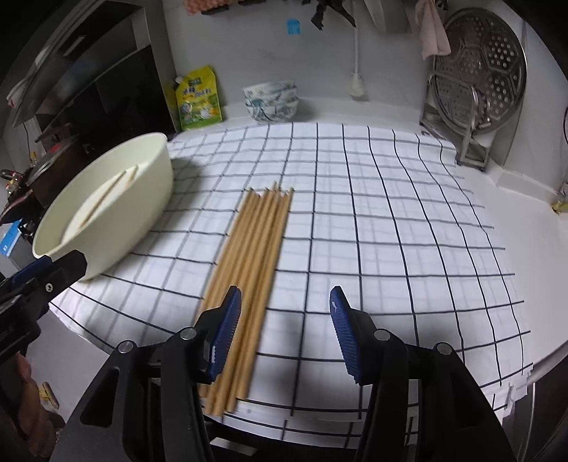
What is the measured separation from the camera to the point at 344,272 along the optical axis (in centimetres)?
19.2

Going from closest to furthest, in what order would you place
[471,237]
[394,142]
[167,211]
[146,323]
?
[146,323] < [471,237] < [167,211] < [394,142]

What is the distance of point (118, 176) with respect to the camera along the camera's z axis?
1.081ft

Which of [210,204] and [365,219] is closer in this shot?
[365,219]

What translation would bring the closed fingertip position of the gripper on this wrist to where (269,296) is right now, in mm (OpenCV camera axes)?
(-14, 10, 54)

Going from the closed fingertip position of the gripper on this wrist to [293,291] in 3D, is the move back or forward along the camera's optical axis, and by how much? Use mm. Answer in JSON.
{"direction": "forward", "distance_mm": 56}

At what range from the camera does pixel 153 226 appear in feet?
0.844

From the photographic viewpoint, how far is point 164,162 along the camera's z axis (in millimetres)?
246

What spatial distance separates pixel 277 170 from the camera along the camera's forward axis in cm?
30.8

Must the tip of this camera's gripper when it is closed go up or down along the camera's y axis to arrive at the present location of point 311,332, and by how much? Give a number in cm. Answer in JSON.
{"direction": "down", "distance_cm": 3.4}

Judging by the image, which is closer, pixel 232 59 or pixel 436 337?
pixel 436 337

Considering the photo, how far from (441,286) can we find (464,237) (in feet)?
0.289

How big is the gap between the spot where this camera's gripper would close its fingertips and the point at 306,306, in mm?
51

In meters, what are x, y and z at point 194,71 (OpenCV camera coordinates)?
(-0.246, -0.464, 0.418)

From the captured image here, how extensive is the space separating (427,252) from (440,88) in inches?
17.48

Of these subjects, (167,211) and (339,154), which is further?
(339,154)

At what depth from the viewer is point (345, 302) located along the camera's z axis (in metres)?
0.103

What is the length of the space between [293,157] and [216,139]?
0.186 meters

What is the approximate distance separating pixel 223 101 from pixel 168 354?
0.617 metres

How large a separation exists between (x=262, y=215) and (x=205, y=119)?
43.8cm

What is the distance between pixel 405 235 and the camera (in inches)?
8.34

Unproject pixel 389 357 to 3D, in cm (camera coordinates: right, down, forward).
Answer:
(3.7, 4.1, 6.3)

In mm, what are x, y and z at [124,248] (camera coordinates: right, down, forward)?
(-194, 8, 211)

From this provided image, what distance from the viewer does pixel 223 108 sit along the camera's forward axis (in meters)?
0.502

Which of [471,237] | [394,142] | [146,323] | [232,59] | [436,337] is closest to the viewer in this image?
[436,337]

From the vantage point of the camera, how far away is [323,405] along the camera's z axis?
0.120 m

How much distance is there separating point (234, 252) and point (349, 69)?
1.662ft
